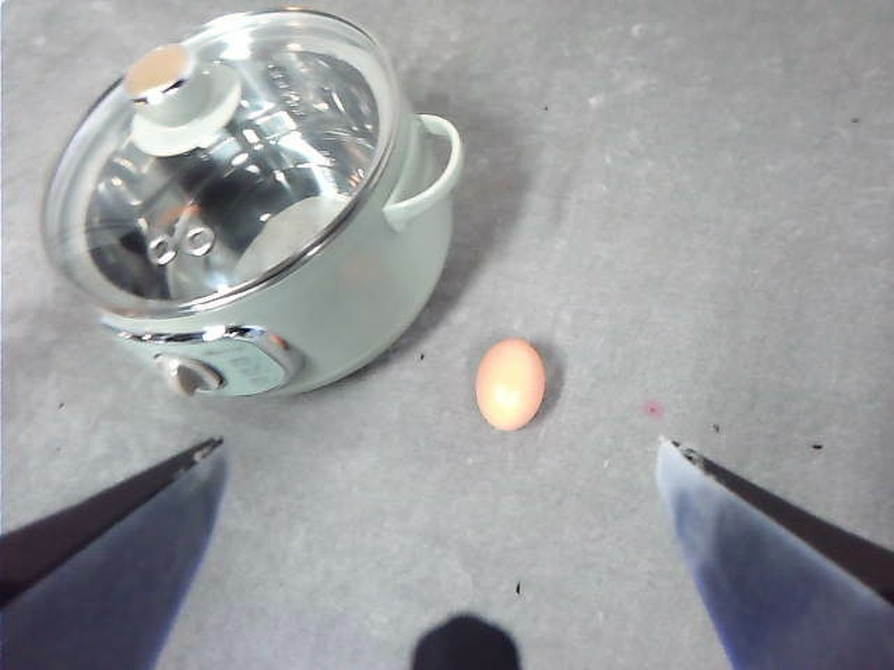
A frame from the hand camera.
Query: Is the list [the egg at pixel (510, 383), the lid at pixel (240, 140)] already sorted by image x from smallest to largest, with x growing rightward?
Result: no
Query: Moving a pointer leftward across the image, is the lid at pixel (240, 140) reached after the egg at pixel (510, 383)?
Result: yes
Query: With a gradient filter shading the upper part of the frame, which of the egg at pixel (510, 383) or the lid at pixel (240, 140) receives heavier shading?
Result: the lid
